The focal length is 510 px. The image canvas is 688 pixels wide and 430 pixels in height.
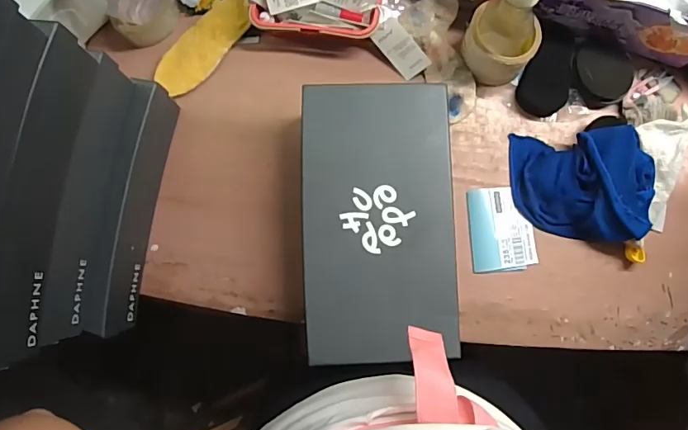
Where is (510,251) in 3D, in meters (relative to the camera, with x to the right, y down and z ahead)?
(0.205, 0.047, 0.604)

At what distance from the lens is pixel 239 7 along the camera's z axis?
626 mm

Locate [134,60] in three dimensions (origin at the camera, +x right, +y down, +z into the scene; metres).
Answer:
(-0.313, -0.217, 0.671)

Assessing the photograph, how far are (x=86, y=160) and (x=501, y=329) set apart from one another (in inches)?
21.39

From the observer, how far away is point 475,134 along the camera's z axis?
2.048 ft

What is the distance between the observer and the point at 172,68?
64.5 centimetres

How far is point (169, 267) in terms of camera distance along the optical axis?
626 mm

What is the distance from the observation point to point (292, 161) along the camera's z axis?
63.9cm

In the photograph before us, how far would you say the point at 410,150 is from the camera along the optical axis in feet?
1.747

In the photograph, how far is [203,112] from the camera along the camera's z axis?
2.138ft

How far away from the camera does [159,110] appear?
581mm

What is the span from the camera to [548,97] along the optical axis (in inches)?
23.90

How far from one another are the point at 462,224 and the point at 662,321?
1.046ft

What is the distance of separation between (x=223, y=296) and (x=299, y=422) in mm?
237

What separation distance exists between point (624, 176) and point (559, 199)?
8.8cm

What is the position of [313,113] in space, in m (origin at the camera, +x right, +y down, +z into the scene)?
(-0.034, -0.108, 0.543)
